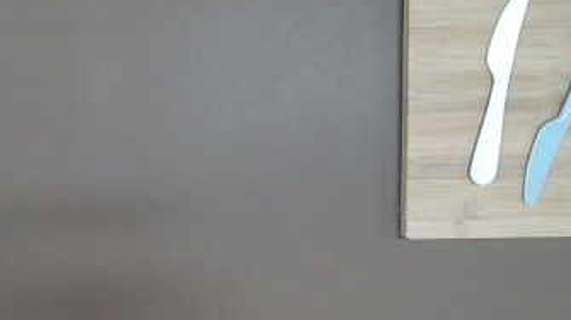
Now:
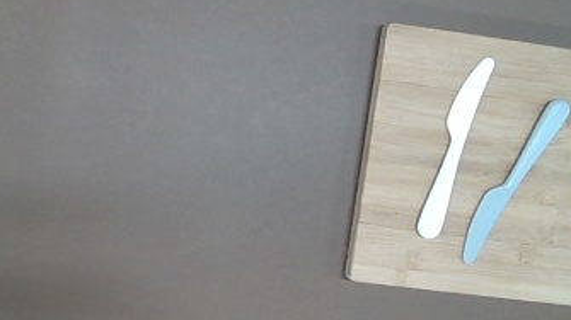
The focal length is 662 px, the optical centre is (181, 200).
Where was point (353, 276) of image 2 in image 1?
[409, 234]
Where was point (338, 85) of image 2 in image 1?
[366, 41]
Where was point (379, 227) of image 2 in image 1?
[429, 180]
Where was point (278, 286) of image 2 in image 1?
[333, 254]
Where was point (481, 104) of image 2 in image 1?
[522, 37]
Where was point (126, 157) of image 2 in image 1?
[162, 146]
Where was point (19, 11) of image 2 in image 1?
[37, 18]
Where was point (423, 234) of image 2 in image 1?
[477, 180]
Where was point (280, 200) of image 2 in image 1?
[323, 166]
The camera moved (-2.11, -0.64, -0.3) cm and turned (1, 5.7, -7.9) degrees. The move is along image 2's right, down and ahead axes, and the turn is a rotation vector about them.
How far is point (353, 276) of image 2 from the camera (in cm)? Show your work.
In image 1: (409, 234)
Lens distortion: small
Without the rotation = (409, 234) rotated by (-1, -5.7, 7.9) degrees = (331, 270)
Parallax in x = 331 - 353 = -22 px
Pixels from centre = 331 - 181 = 150 px
Depth = (focal length * move right - pixels from centre * move ahead) / parallax = (662 * (-2.11) - 150 * (-0.3)) / (-22) = (-1396.82 - (-45)) / (-22) = -1351.82 / (-22) = 61.4 cm
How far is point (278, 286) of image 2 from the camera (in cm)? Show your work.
In image 1: (333, 254)
Lens distortion: small
Without the rotation = (333, 254) rotated by (-1, -5.7, 7.9) degrees = (256, 280)
Parallax in x = 256 - 278 = -22 px
Pixels from centre = 256 - 181 = 75 px
Depth = (focal length * move right - pixels from centre * move ahead) / parallax = (662 * (-2.11) - 75 * (-0.3)) / (-22) = (-1396.82 - (-22.5)) / (-22) = -1374.32 / (-22) = 62.5 cm
